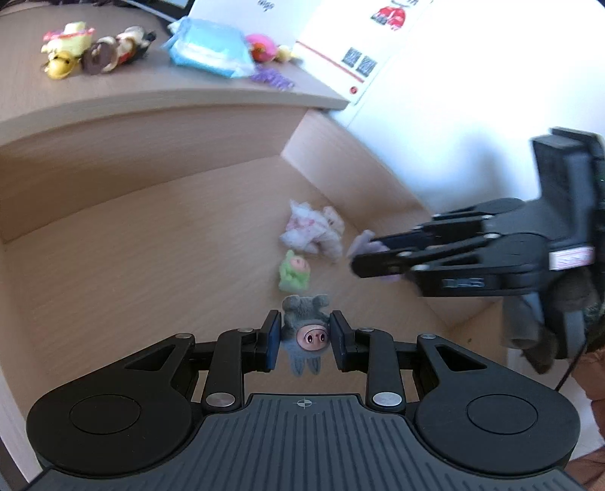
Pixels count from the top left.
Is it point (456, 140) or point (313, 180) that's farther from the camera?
Point (313, 180).
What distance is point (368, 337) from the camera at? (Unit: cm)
10.0 centimetres.
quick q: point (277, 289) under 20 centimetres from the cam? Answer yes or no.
No.
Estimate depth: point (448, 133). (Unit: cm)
31.3 centimetres.
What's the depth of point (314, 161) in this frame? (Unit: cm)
42.0 centimetres.
